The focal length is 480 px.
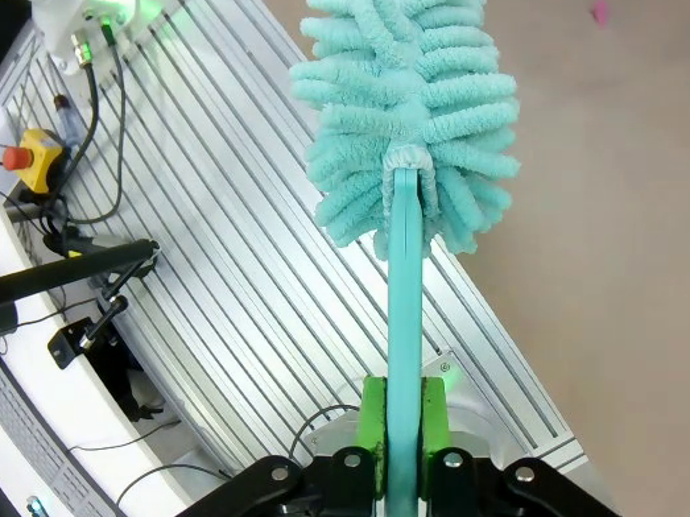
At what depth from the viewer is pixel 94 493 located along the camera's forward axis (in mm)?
634

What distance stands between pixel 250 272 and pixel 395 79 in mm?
492

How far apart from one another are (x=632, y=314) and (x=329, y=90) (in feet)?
1.11

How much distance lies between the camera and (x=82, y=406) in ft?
2.00

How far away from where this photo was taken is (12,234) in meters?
0.60

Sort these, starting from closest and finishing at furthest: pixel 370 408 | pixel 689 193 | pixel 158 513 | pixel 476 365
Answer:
pixel 370 408 < pixel 689 193 < pixel 476 365 < pixel 158 513

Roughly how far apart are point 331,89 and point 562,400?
0.36 meters

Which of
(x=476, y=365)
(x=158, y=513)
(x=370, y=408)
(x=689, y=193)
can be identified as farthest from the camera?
(x=158, y=513)

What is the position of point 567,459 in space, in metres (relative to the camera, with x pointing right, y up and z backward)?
(0.281, -0.257, -0.521)

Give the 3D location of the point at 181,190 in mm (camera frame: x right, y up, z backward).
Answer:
(-219, 91, -606)

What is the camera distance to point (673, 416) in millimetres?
350

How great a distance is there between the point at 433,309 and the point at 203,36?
0.45 meters

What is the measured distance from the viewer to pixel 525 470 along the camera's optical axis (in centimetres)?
9.5

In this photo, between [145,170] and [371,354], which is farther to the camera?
[145,170]

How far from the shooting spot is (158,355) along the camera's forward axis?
2.204 ft

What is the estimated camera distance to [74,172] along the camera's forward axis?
25.96 inches

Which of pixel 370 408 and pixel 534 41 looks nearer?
pixel 370 408

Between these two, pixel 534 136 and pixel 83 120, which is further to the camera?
pixel 83 120

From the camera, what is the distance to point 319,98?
139mm

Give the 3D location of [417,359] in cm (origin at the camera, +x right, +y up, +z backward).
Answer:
(1.9, -2.6, -11.9)

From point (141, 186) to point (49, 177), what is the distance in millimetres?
182

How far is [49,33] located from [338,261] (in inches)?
20.32

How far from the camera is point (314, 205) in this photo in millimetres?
557
